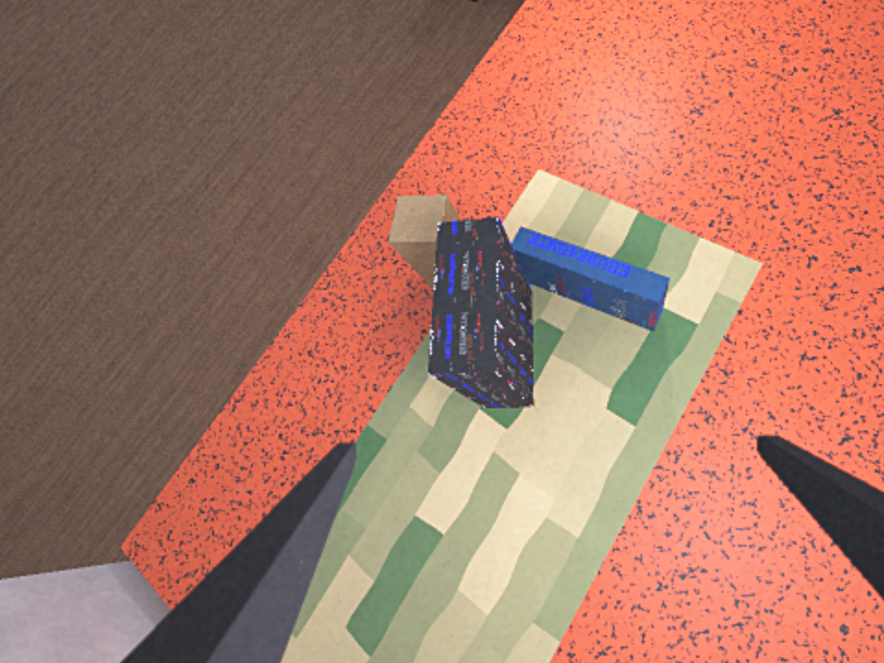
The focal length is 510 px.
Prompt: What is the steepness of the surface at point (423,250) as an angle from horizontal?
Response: 89 deg

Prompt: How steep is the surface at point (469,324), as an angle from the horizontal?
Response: 0 deg

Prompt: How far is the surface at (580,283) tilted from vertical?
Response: 1 deg

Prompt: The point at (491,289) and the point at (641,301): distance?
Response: 17.5 centimeters

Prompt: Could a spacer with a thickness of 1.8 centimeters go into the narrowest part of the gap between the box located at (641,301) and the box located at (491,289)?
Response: no

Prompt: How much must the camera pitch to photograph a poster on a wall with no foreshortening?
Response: 65 deg

